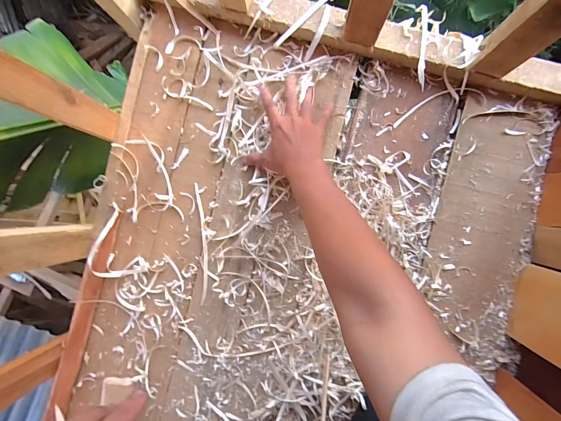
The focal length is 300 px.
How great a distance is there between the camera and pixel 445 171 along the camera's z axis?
0.489m

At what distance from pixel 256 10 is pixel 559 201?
0.542 metres

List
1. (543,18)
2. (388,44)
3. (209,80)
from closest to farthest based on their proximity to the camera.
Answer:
(543,18) < (388,44) < (209,80)

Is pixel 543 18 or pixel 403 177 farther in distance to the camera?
pixel 403 177

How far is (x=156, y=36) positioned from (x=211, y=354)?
1.792ft

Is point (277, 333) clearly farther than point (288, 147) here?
Yes

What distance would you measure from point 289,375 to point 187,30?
60.1cm

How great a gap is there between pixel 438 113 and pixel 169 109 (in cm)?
45.3

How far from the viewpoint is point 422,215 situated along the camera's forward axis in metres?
0.492

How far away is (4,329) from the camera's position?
1356 millimetres

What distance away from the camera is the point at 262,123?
19.42 inches

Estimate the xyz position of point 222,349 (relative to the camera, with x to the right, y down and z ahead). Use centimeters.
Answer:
(-9.6, 23.0, 52.1)

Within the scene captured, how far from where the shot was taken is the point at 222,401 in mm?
527

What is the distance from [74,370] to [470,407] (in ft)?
1.946

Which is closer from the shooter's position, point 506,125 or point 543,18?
point 543,18

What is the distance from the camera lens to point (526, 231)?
484mm

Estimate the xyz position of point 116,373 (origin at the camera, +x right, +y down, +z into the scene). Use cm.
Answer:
(-27.6, 27.3, 53.7)

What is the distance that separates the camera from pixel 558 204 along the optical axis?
0.432 metres

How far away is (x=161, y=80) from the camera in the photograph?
509 millimetres

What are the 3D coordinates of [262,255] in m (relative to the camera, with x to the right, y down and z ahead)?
(-0.030, 0.075, 0.514)

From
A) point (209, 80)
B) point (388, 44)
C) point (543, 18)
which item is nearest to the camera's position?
point (543, 18)

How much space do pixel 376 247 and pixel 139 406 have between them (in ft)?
0.732

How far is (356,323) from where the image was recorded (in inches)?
10.94
